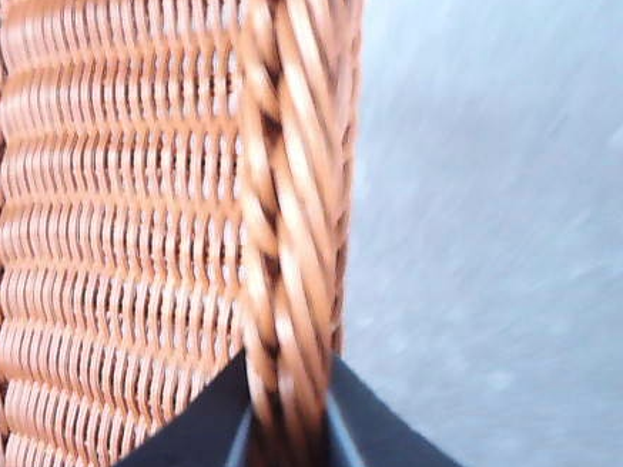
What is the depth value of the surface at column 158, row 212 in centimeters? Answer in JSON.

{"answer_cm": 17}

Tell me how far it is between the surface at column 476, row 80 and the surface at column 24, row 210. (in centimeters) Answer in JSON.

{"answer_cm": 34}

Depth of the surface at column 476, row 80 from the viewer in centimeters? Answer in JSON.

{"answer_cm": 45}

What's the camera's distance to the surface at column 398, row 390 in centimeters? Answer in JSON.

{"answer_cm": 38}

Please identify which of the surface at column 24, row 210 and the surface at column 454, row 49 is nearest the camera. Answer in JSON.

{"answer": "surface at column 24, row 210"}

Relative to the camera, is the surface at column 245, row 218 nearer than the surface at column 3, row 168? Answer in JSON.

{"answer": true}

